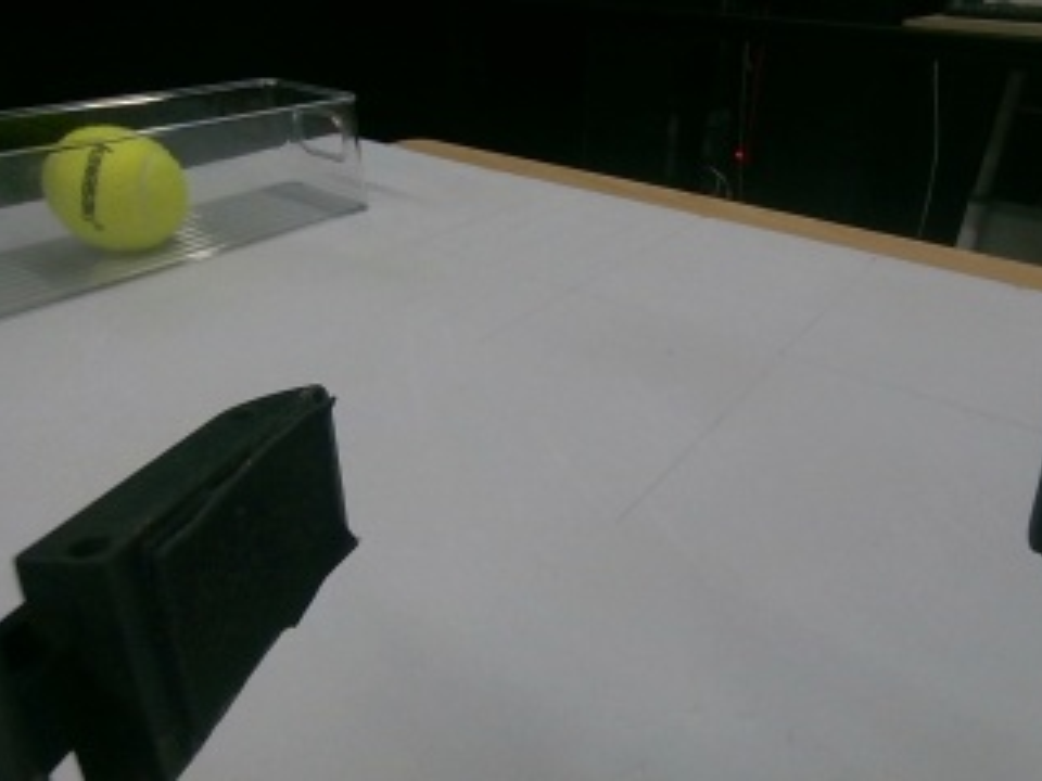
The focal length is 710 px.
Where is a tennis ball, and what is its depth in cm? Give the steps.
Pixel: (112, 174)
Edges: (115, 128), (115, 248)
Apparent span = 248 − 128 = 120 px
Actual span ≈ 6.0 cm
Depth = focal length × actual span / apparent span = 710 × 6.0 / 120 = 35.5 cm
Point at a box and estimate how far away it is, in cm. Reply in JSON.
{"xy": [262, 138], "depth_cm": 40.8}
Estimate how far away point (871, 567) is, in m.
0.213
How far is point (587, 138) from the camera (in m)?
1.535
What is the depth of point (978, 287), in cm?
39.5
